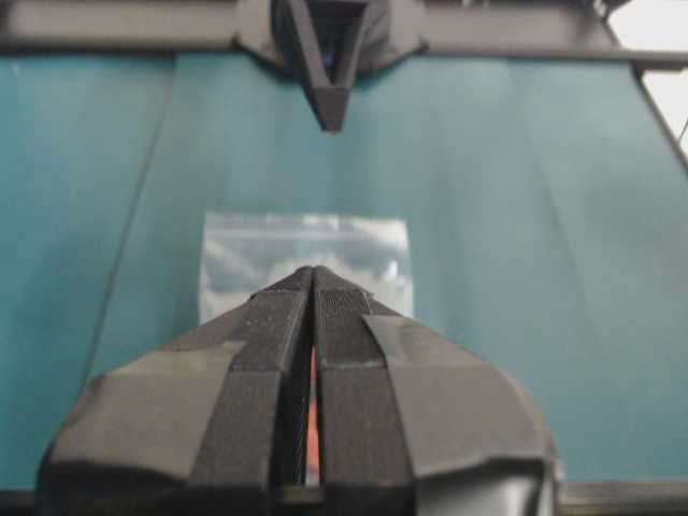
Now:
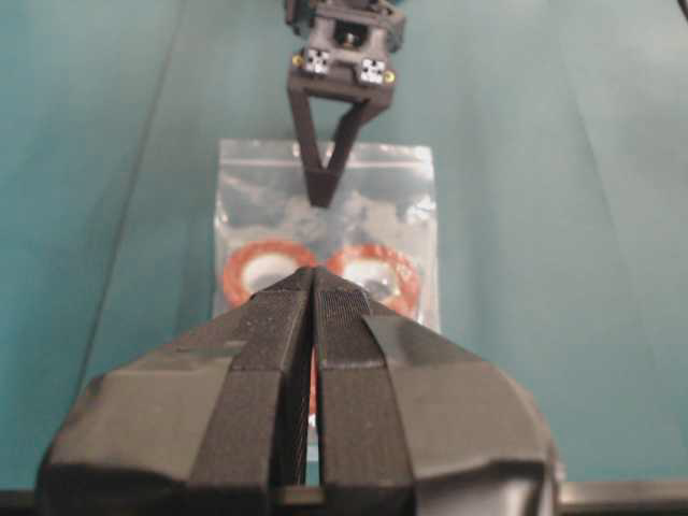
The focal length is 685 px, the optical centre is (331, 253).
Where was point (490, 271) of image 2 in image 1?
[465, 333]
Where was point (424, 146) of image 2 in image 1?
[399, 216]
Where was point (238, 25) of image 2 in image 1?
[222, 106]
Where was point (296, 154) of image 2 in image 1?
[277, 224]
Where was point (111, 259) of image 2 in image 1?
[97, 327]
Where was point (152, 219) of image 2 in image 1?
[138, 288]
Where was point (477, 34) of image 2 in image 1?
[448, 112]
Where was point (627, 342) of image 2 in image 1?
[597, 398]
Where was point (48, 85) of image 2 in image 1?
[40, 163]
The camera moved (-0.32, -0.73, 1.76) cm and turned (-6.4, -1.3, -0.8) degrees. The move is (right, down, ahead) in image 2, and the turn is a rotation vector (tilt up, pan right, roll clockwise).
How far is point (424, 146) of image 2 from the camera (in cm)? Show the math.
In image 1: (399, 216)
Lens distortion: small
With the camera's turn undone = (399, 216) rotated by (6.4, 1.3, 0.8) degrees = (417, 139)
Parallax in x = 417 - 424 = -7 px, too small to triangulate
Estimated depth ≈ 47.9 cm
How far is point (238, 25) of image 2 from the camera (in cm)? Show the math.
In image 1: (222, 106)
Lens distortion: small
With the camera's turn undone = (222, 106) rotated by (6.4, 1.3, 0.8) degrees = (237, 23)
Parallax in y = 23 - 25 = -2 px, too small to triangulate
Estimated depth ≈ 57.8 cm
